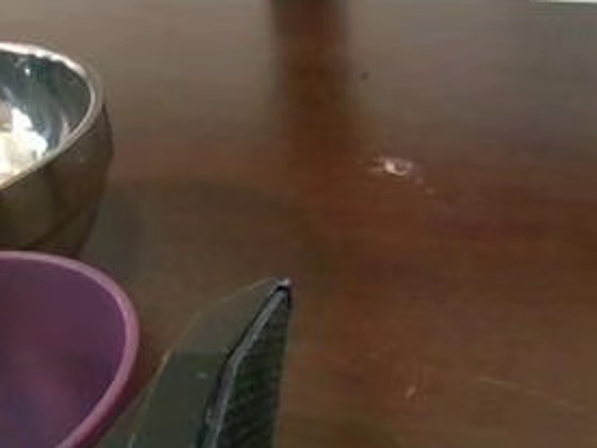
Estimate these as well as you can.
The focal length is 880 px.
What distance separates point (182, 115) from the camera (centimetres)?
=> Somewhere near 48.1 centimetres.
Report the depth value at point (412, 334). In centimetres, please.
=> Somewhere near 29.3 centimetres.
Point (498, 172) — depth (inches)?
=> About 15.6 inches.
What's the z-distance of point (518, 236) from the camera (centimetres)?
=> 34.3 centimetres from the camera.
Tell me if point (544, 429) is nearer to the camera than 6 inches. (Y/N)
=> N.
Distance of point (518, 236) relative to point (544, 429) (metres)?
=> Around 0.115 metres, point to point.
